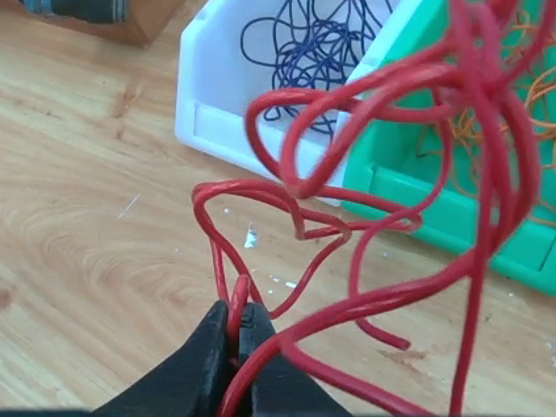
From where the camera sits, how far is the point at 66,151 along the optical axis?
0.42 metres

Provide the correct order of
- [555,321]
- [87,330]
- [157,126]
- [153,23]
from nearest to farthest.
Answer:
[555,321], [87,330], [157,126], [153,23]

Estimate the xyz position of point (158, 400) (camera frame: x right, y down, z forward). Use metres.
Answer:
(-0.018, 0.028, 0.082)

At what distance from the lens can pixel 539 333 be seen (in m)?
0.28

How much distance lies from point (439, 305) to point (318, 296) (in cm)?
6.5

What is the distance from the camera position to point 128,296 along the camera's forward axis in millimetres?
346

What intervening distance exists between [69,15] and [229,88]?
138 millimetres

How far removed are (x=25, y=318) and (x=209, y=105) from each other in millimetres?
180

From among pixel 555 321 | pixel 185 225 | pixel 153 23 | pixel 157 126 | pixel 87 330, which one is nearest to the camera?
pixel 555 321

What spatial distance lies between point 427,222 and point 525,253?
0.05m

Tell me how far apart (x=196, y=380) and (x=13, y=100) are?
449 mm

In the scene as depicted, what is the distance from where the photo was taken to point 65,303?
35.5 cm

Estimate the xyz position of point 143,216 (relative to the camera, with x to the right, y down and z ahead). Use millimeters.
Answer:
(-90, 6, 375)

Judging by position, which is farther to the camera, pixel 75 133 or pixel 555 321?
pixel 75 133

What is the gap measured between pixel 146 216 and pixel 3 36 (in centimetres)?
27.7

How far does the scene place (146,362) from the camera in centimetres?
32.0

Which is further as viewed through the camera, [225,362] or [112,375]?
[112,375]

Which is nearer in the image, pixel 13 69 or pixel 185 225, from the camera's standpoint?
pixel 185 225

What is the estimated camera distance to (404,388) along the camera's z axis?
279mm

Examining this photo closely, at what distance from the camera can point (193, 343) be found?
0.11 metres

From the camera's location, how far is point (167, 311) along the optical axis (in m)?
0.33

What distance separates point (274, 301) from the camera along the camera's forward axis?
32.1 cm

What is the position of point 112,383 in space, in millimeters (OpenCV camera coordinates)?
(-96, 101, 318)
